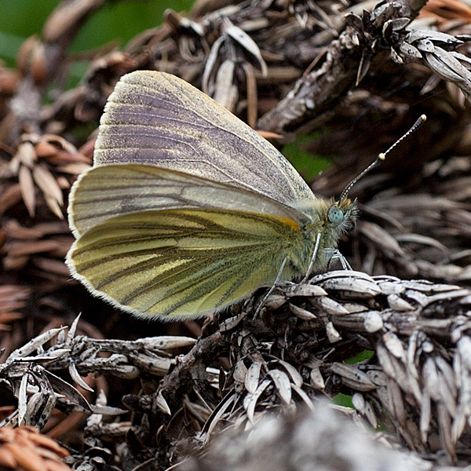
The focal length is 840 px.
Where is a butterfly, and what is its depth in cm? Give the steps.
Location: (191, 205)
Edge pixels: (82, 174), (337, 254)
Span in pixels = √((337 - 82)² + (254 - 174)²) = 267 px
Actual span ≈ 2.3 cm
Distance = focal length × actual span / span in pixels = 840 × 2.3 / 267 = 7.2 cm
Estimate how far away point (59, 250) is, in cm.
7.5
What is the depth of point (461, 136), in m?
0.081
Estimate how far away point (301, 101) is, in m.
0.073
